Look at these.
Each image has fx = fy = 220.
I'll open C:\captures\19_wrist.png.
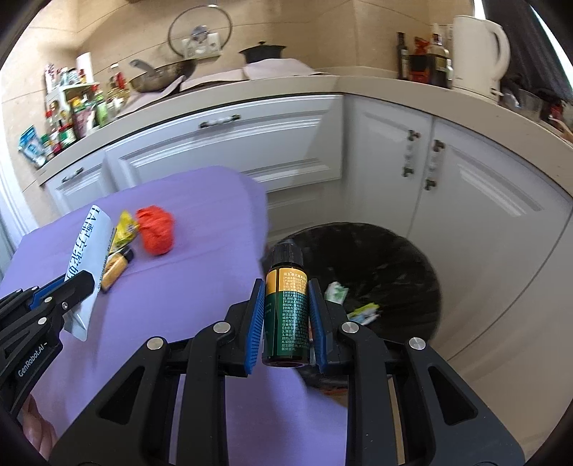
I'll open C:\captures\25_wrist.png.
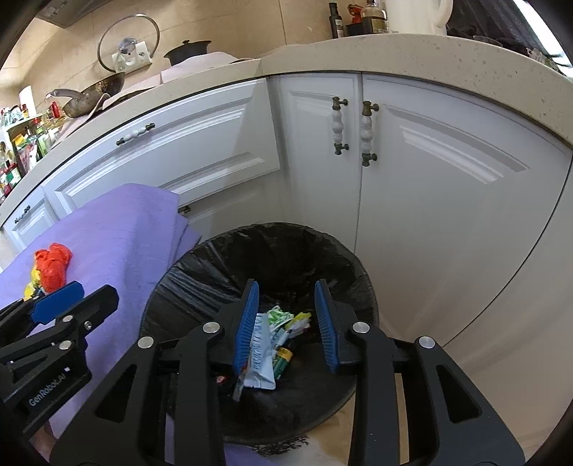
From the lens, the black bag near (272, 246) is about 316 millimeters away.
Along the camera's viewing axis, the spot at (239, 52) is 857 millimeters out.
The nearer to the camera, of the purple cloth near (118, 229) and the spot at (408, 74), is the spot at (408, 74).
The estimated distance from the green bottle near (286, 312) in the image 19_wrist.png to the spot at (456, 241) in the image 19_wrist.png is 454 millimeters.
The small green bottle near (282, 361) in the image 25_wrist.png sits 255 millimeters from the camera.
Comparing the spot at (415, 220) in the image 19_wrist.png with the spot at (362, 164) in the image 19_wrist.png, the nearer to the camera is the spot at (415, 220) in the image 19_wrist.png.
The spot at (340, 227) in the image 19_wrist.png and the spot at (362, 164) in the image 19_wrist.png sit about 392 millimeters from each other.
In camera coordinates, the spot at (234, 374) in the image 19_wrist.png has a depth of 65 millimeters.
